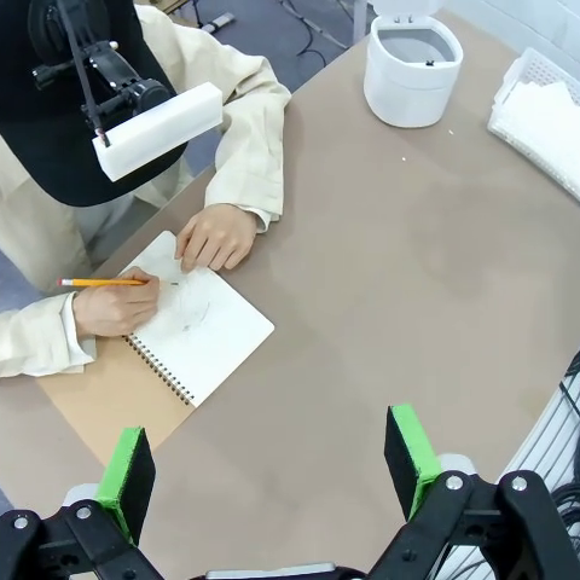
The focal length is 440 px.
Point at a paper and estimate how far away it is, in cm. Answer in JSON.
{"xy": [206, 329], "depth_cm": 55.4}
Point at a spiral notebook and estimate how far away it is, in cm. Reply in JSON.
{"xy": [149, 377], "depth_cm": 54.5}
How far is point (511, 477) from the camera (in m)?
0.09
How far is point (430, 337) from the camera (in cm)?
51.4
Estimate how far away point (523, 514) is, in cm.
7.4
